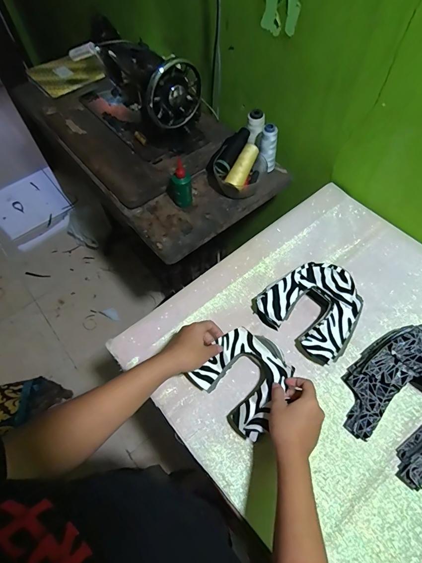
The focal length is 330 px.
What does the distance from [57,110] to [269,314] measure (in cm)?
85.5

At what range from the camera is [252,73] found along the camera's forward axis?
780 millimetres

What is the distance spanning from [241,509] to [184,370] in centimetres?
21.2

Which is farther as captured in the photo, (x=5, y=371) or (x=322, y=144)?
(x=5, y=371)

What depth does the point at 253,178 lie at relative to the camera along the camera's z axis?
0.782 meters

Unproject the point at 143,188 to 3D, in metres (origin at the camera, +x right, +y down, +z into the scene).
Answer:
(-0.158, -0.218, 0.778)

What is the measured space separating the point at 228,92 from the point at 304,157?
0.286m

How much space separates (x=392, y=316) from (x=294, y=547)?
1.403ft

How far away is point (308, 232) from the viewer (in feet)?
2.304

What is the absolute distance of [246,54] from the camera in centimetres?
76.9

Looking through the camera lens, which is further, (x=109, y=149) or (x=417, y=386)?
(x=109, y=149)

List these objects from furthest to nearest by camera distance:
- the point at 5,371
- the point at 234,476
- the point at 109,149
the point at 5,371, the point at 109,149, the point at 234,476

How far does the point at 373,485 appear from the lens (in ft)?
1.565

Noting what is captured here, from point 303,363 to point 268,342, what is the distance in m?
0.072

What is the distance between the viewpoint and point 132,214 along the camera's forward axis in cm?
77.0

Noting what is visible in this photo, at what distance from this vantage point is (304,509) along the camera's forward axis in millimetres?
353

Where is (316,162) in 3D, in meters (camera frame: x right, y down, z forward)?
(0.250, -0.281, 0.779)

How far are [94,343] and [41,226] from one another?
84.6 centimetres

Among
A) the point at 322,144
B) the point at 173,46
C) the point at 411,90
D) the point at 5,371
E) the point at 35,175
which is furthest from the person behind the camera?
the point at 35,175

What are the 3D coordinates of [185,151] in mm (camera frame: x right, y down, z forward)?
(-64, -332, 841)

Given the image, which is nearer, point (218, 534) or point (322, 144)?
point (218, 534)

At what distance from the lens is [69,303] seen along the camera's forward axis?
1512mm

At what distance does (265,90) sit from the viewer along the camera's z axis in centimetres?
77.5
